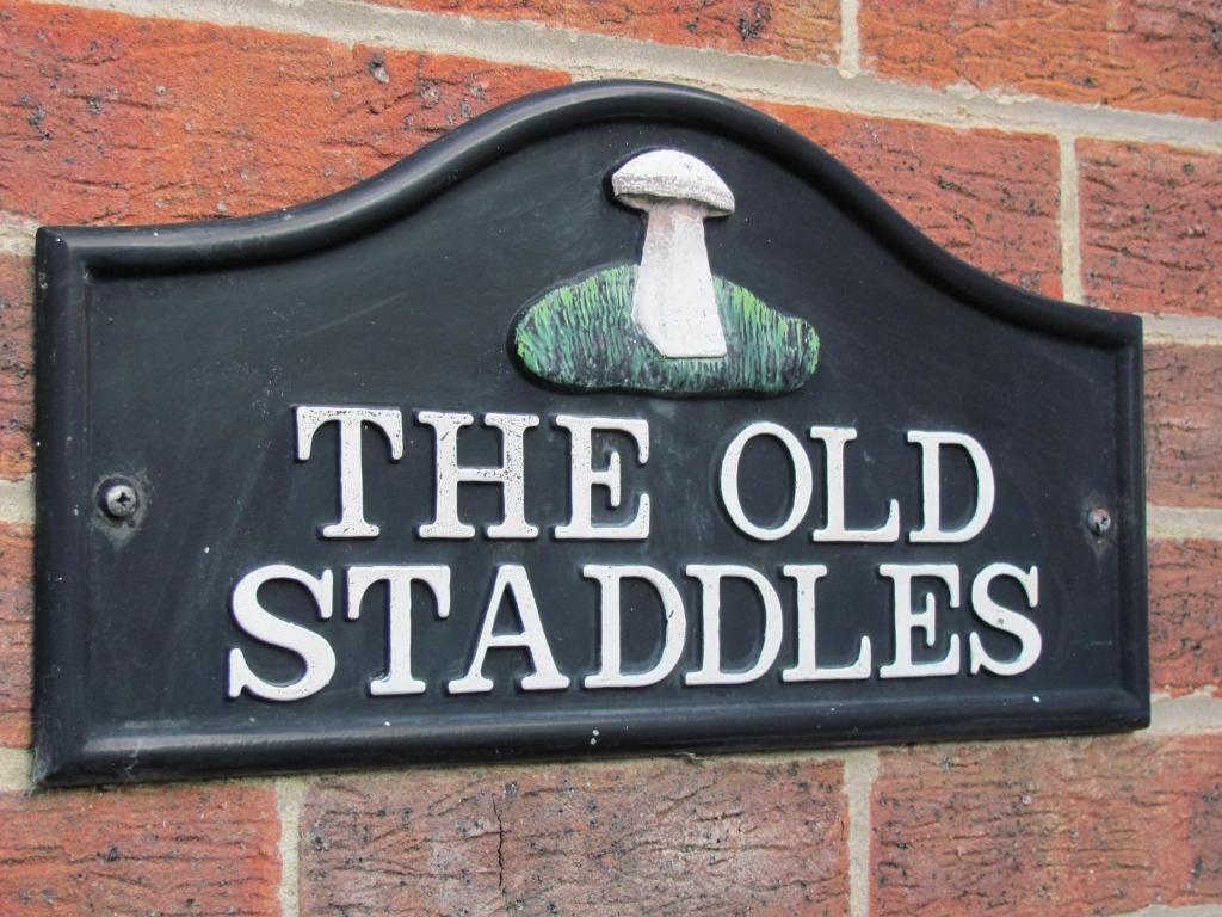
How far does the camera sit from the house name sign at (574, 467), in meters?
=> Depth: 0.806 meters.
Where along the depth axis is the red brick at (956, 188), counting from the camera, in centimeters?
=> Depth: 89.0 centimeters.
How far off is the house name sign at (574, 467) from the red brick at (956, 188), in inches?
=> Looks like 7.3 inches.
